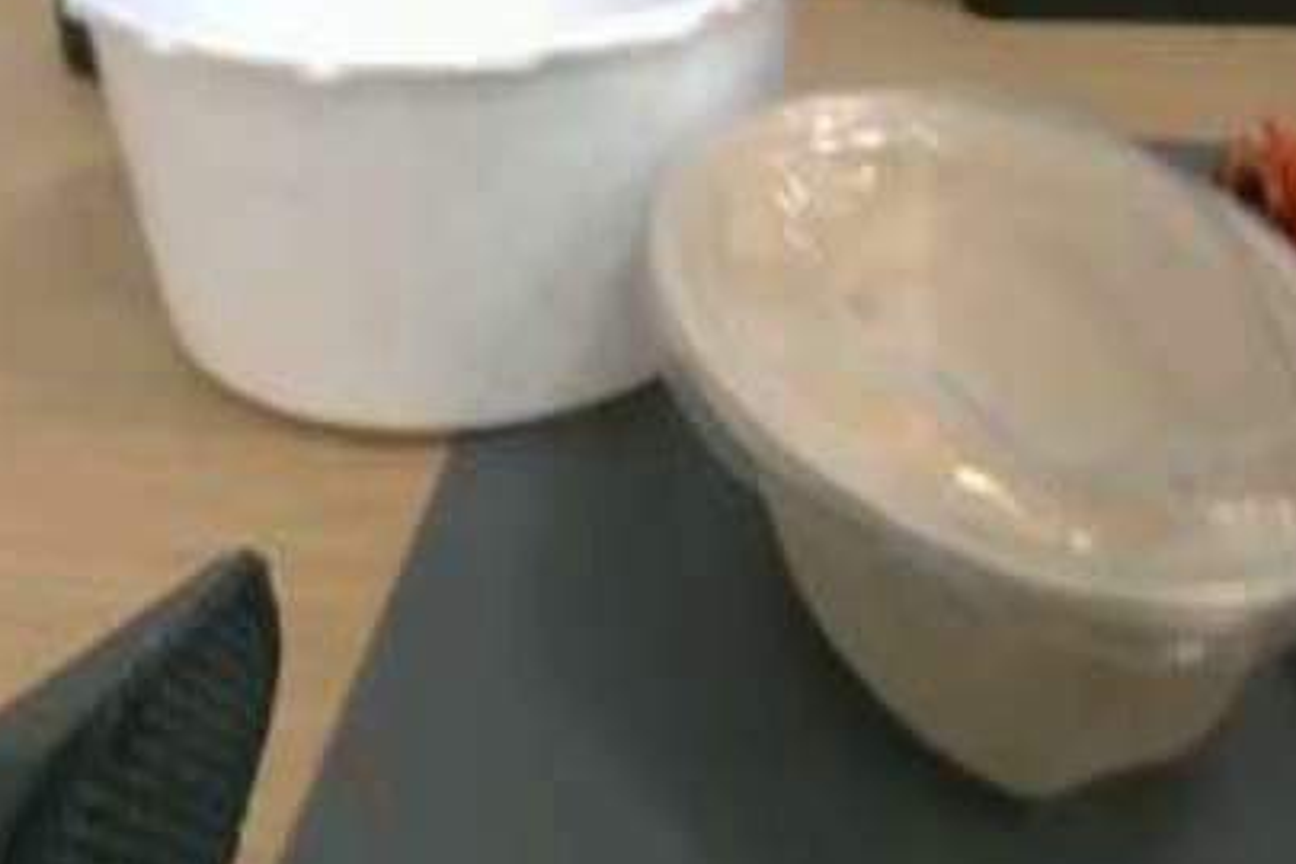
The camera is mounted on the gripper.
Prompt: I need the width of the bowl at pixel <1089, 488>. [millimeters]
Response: 129 mm or so.

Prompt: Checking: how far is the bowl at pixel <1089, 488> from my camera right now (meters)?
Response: Depth: 0.282 m.

